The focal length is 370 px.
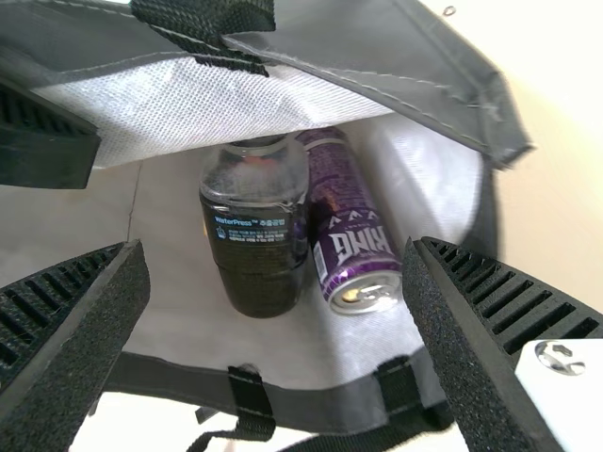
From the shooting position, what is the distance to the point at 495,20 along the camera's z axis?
0.362 metres

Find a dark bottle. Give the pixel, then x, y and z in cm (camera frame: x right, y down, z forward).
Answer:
(253,232), at (-2.8, 0.4, 21.3)

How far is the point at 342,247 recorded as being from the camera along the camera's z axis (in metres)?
0.232

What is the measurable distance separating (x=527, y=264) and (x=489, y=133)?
0.669 feet

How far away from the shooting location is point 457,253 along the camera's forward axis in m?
0.101

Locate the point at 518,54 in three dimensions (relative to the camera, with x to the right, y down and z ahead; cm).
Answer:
(19.8, -15.7, 33.4)

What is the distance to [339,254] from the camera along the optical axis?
9.07 inches

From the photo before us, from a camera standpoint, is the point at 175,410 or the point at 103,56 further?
the point at 175,410

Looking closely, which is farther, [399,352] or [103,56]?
[399,352]

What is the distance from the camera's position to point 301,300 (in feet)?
0.959

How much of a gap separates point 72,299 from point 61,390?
21 mm

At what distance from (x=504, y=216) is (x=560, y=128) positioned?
8.7 cm

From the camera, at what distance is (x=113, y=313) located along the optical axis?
0.092 meters

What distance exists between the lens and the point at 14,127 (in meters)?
0.110

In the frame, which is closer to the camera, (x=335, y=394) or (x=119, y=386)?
(x=119, y=386)

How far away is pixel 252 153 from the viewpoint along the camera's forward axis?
202 mm

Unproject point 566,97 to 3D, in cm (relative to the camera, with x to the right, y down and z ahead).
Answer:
(21.4, -10.3, 29.5)

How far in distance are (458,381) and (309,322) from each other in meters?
0.214
